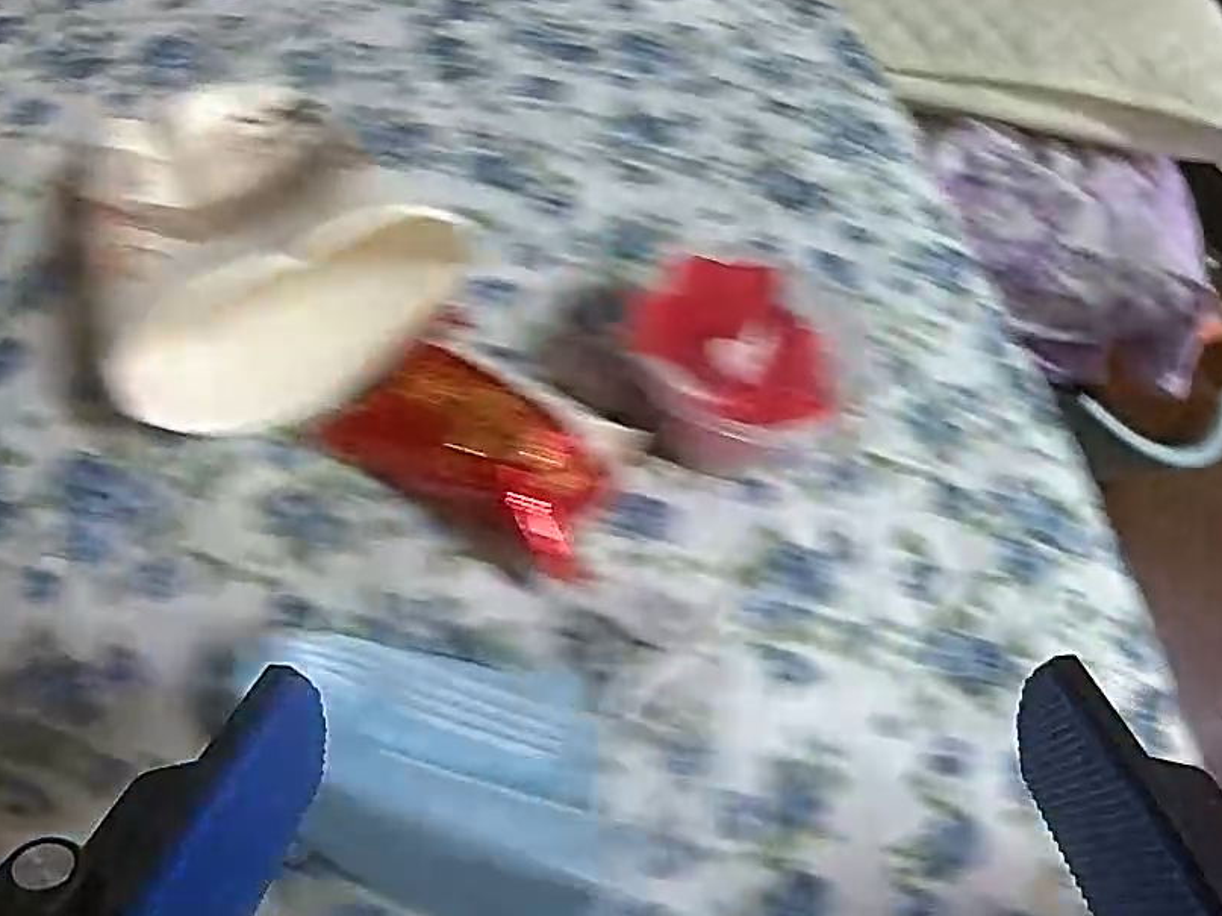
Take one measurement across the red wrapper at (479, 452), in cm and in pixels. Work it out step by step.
Actual span ≈ 5.4 cm
Opposite edges: (371, 388), (588, 517)
Span in pixels = √((588 − 371)² + (517 − 388)²) = 252 px
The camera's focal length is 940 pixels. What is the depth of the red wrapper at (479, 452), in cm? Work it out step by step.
Distance from the camera = focal length × actual span / span in pixels = 940 × 5.4 / 252 = 20.1 cm
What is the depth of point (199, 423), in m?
0.180
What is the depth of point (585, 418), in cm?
19.7
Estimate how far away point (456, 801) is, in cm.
13.9
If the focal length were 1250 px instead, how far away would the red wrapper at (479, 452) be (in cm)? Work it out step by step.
Distance from the camera = focal length × actual span / span in pixels = 1250 × 5.4 / 252 = 26.8 cm
